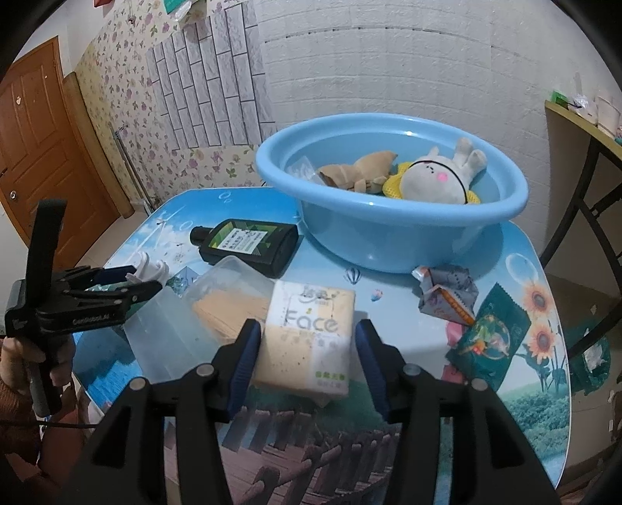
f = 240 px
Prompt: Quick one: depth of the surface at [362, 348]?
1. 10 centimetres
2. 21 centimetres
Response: 1. 10 centimetres

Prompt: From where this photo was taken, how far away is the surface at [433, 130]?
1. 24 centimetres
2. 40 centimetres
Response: 1. 24 centimetres

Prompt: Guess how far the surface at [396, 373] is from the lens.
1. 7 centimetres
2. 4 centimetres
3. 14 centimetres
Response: 1. 7 centimetres

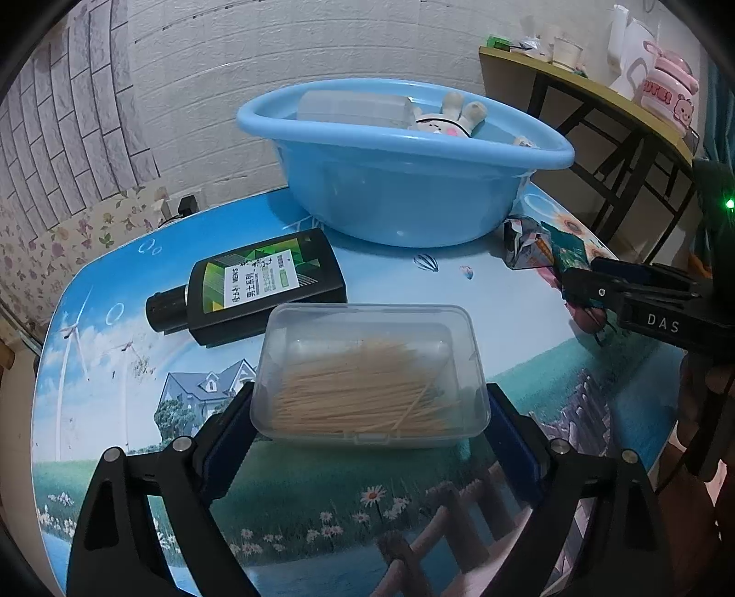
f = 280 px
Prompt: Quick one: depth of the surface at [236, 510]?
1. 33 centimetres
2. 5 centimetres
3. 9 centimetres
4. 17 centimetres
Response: 3. 9 centimetres

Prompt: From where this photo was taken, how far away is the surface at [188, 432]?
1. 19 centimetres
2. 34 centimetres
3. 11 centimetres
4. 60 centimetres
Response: 3. 11 centimetres

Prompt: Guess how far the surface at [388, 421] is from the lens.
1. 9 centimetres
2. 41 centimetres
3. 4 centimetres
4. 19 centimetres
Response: 1. 9 centimetres

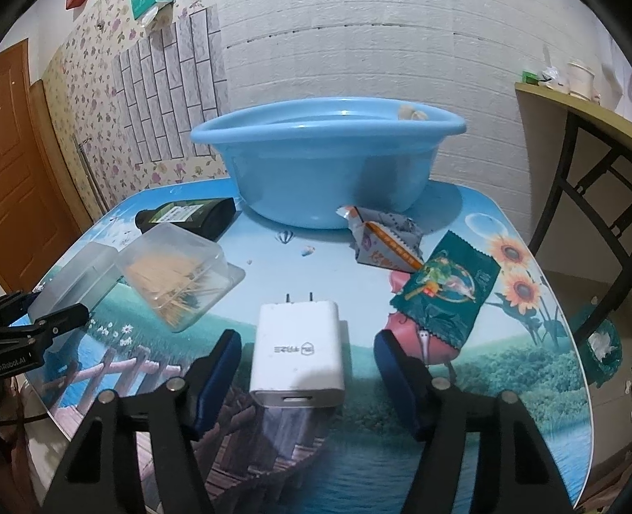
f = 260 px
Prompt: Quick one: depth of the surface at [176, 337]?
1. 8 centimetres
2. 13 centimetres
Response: 2. 13 centimetres

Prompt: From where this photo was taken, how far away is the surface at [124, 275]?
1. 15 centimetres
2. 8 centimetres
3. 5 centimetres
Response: 1. 15 centimetres

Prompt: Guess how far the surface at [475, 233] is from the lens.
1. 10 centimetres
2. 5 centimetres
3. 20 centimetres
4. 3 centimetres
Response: 3. 20 centimetres

